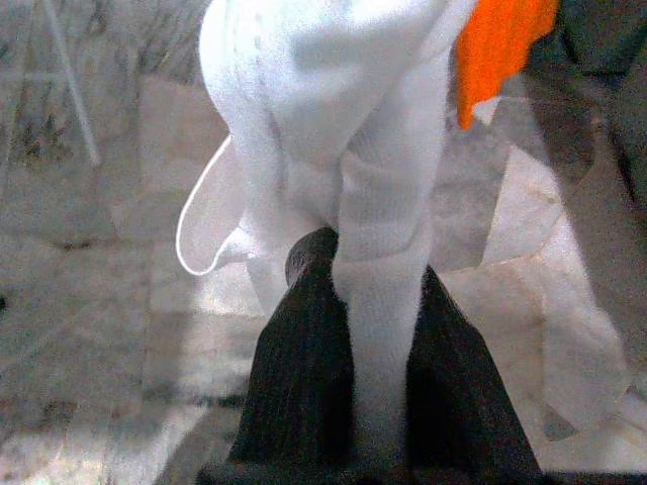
what is distance of the spot at (458, 229) to the camera
(A) 79.6 centimetres
(B) 36.8 centimetres
(A) 79.6 centimetres
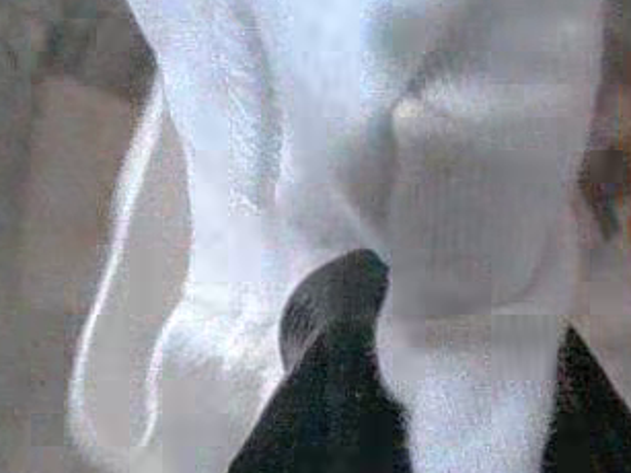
what is distance of the spot at (381, 334) to the camera
(A) 3.2 centimetres
(B) 6.5 centimetres
(B) 6.5 centimetres
